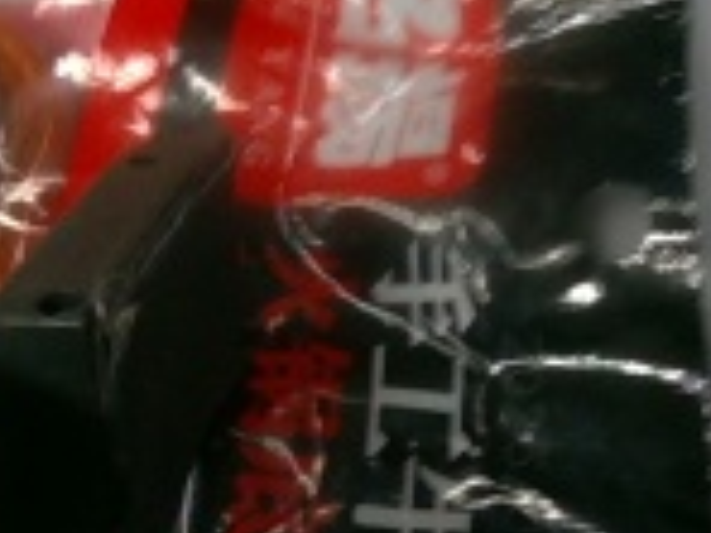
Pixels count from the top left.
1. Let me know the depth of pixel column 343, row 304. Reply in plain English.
Roughly 106 mm.
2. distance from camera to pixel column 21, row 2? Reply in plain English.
Close to 127 mm.
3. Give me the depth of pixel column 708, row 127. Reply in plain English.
Estimated at 120 mm.
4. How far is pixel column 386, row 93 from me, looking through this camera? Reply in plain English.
115 mm, roughly.
